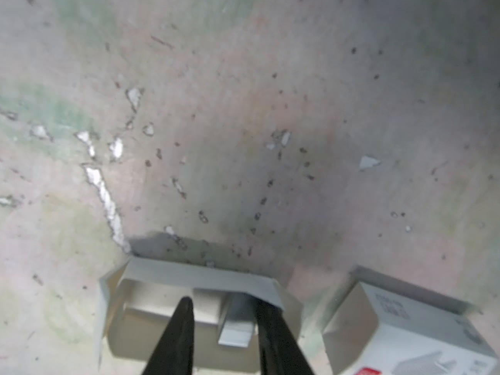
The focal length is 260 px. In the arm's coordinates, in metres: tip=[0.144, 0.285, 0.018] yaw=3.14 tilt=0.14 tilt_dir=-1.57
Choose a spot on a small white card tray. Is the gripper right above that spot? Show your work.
Small white card tray: at (198, 277)
Where the gripper would land: (219, 310)
Error right in the image ≈ -0.007 m
Error up in the image ≈ 0.012 m
Image right, in the arm's axes = (cos(yaw), sin(yaw)) = (cos(3.14), sin(3.14)) = (-1.000, 0.002)
Image up, in the arm's axes = (-sin(yaw), cos(yaw)) = (-0.002, -1.000)
Move = error right · image right + error up · image up = -0.007 · (-1.000, 0.002) + 0.012 · (-0.002, -1.000) = (0.007, -0.012) m
New position = tip + move = (0.144, 0.285) + (0.007, -0.012) = (0.151, 0.273) m
Length of the move = √(0.007² + (-0.012)²) = 0.014 m
Lined up (within 0.02 m)? 0.014 < 0.02, so yes
